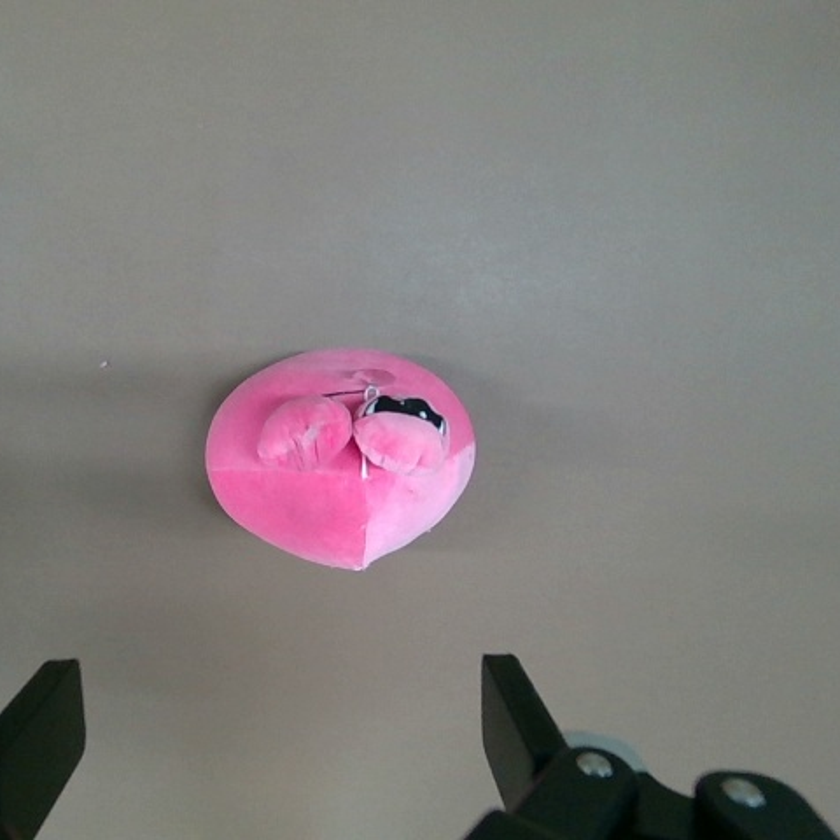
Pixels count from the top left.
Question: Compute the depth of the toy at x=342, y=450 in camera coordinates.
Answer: about 39.9cm

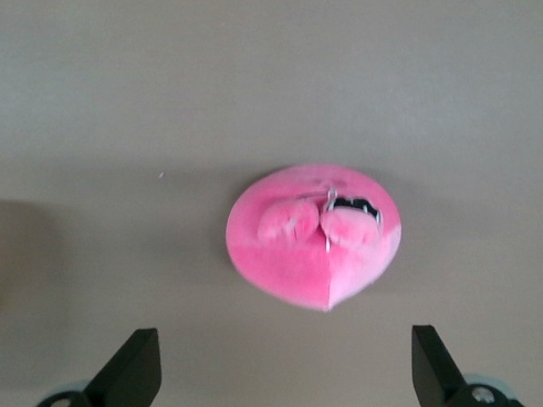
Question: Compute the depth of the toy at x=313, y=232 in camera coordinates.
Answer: about 38.8cm

